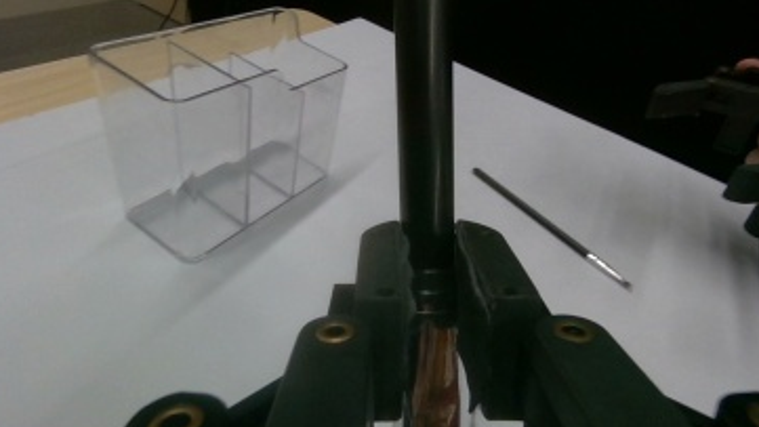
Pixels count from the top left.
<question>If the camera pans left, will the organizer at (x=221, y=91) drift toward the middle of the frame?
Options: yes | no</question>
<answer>yes</answer>
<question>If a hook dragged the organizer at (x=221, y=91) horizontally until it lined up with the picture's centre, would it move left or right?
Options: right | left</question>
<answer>right</answer>
